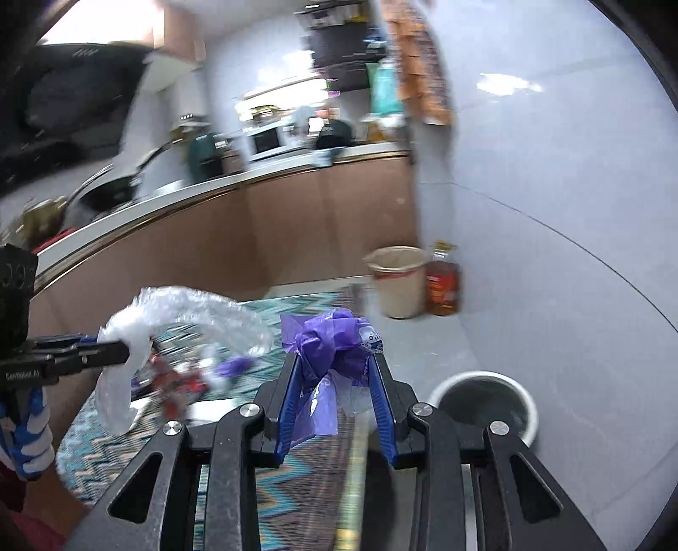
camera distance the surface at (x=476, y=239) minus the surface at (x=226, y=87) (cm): -61.0
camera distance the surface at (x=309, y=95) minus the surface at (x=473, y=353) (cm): 59.0
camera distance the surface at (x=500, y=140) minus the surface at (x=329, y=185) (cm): -79.2
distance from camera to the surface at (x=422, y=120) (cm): 85.2
